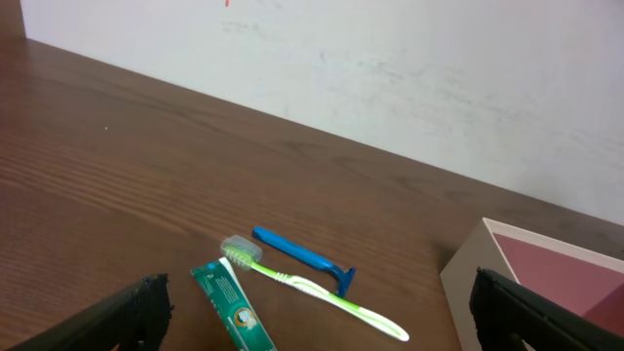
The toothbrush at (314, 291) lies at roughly 29.2 centimeters from the camera.
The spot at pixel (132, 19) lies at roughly 54.8 centimeters from the camera.
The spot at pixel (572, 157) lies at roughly 60.6 centimeters from the camera.
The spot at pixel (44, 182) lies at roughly 31.2 centimeters from the camera.
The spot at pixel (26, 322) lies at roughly 21.0 centimeters from the camera.
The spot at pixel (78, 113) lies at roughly 42.9 centimeters from the camera.
